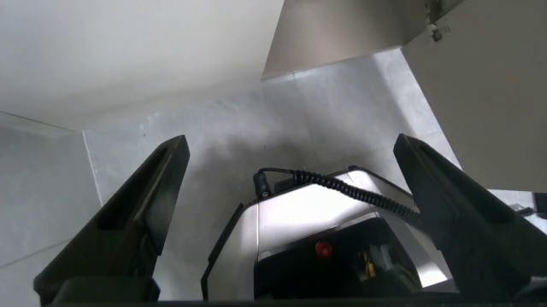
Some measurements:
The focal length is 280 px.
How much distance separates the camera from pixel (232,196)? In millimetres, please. About 723 mm.
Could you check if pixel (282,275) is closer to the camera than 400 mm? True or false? False.
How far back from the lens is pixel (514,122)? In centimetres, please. About 52.6 cm.
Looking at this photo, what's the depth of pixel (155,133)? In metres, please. About 0.698 m.
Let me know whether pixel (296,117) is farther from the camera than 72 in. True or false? False.
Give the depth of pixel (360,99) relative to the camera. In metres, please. About 0.797 m.
